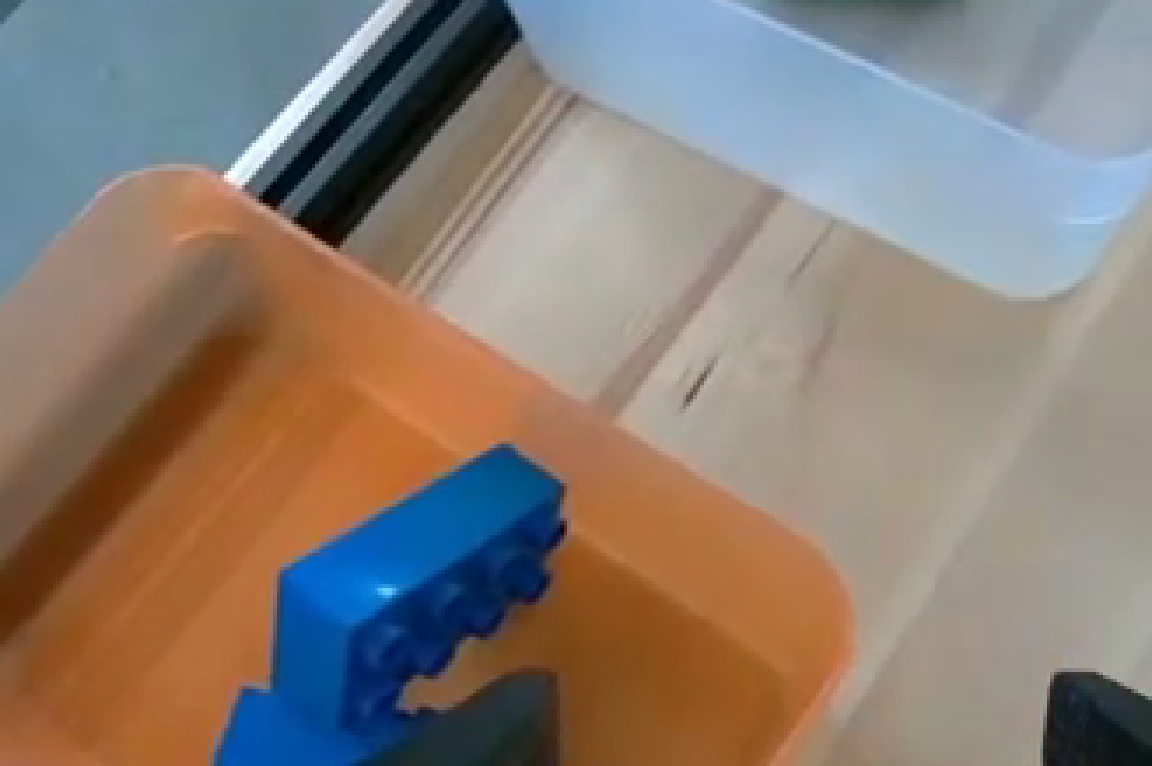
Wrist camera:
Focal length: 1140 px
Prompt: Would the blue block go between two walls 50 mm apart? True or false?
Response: true

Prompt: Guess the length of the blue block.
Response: 70 mm

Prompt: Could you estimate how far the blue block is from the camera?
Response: 214 mm

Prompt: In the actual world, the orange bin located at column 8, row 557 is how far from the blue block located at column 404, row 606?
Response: 122 mm

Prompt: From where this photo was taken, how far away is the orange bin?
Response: 267 mm

